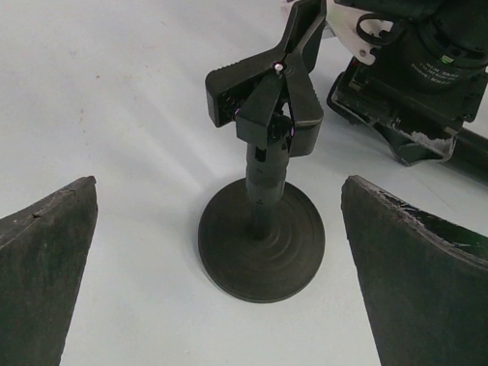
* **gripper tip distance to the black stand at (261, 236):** 210 millimetres.
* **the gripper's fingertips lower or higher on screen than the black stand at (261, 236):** Higher.
